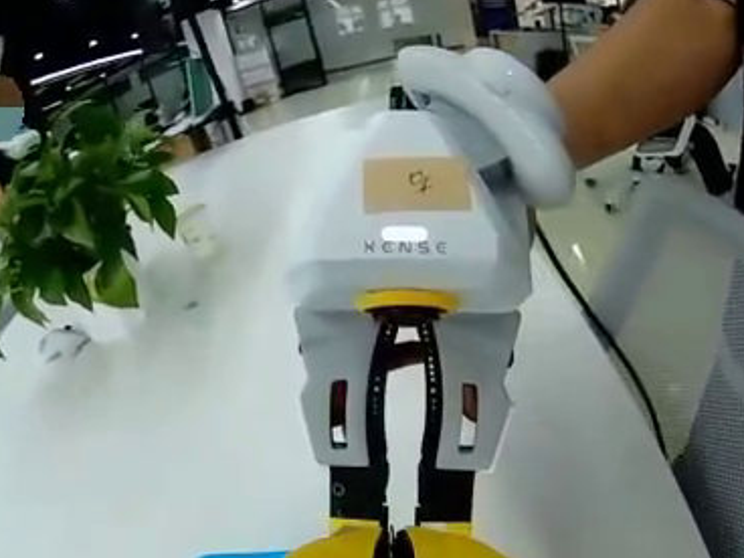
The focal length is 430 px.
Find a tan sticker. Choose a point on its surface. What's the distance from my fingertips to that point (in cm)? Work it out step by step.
Where the fingertips would meet: pixel (404, 534), depth ≈ 11.6 cm
Tan sticker: pixel (419, 182), depth ≈ 9.6 cm
Forward = object depth - fingertip depth = 9.6 - 11.6 = -2.0 cm
Right of the fingertips ≈ 0.3 cm
Down from the fingertips ≈ -9.4 cm
Straight-line distance = √(forward² + right² + down²) = √((-2.0)² + 0.3² + (-9.4)²) = 9.6 cm
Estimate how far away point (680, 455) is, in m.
0.305
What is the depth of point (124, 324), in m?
0.568
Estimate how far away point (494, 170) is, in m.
0.105
